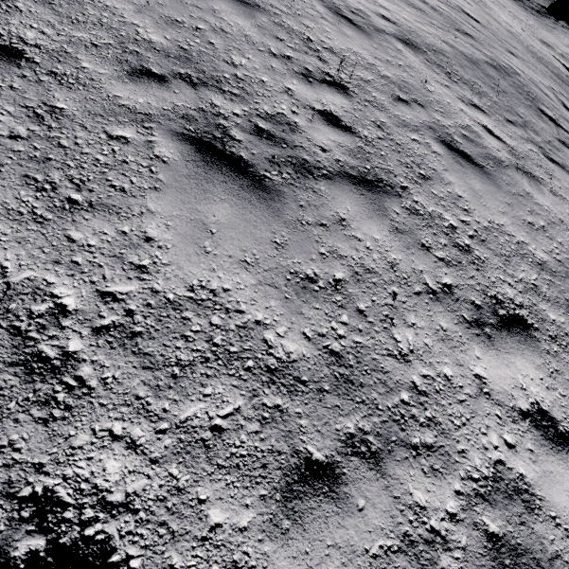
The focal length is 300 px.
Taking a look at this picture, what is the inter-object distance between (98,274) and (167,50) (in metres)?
3.18

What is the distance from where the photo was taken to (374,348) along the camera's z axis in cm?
252

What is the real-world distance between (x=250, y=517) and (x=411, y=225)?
3164mm

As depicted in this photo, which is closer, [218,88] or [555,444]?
[555,444]

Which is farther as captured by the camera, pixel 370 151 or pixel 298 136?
pixel 370 151

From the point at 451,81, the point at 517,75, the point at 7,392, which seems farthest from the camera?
the point at 517,75

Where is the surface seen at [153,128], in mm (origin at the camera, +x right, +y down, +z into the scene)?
(-1280, -1532, 2922)

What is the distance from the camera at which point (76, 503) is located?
4.93 ft

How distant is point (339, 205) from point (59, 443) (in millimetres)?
2967

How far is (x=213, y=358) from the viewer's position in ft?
6.76

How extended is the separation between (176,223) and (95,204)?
62 cm

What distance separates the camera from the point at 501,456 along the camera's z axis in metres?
2.39

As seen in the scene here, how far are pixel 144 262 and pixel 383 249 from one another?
2276 mm

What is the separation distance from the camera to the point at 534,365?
309 cm

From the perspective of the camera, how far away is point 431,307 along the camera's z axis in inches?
117

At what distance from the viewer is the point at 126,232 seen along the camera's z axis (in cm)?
230

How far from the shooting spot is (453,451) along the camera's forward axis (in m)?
2.29

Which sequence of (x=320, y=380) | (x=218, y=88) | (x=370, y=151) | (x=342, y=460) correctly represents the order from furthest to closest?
(x=370, y=151) > (x=218, y=88) > (x=320, y=380) > (x=342, y=460)

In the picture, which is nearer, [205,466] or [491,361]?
[205,466]

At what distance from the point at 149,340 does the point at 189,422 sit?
585mm

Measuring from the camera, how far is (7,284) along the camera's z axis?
6.11 feet

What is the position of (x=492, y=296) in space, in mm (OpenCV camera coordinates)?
(2312, 134, 3409)

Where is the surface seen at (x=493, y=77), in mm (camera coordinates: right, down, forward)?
(5883, -5840, 8543)
